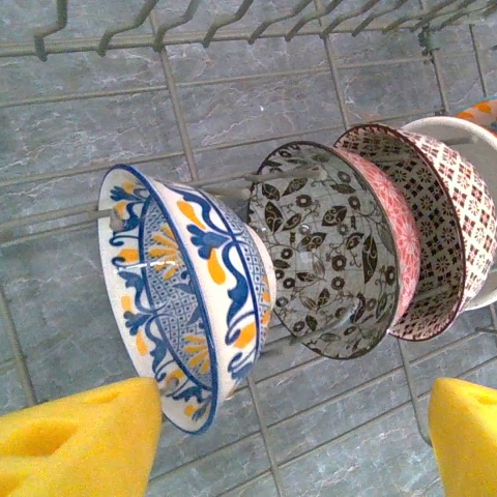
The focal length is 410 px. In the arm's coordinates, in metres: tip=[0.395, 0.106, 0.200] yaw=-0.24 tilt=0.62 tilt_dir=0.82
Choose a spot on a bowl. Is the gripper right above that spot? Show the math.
Bowl: pixel (209, 308)
Where the gripper would land: (241, 351)
Error right in the image: about -0.013 m
Error up in the image: about 0.017 m
Image right, in the arm's axes = (cos(yaw), sin(yaw)) = (cos(-0.24), sin(-0.24)) = (0.971, -0.238)
Image up, in the arm's axes = (-sin(yaw), cos(yaw)) = (0.238, 0.971)
Move = error right * image right + error up * image up = -0.013 * (0.971, -0.238) + 0.017 * (0.238, 0.971) = (-0.009, 0.020) m
New position = tip + move = (0.395, 0.106) + (-0.009, 0.020) = (0.386, 0.126) m
Distance to move = sqrt((-0.009)^2 + 0.020^2) = 0.022 m
Lined up (within 0.02 m)? 0.022 >= 0.02, so no
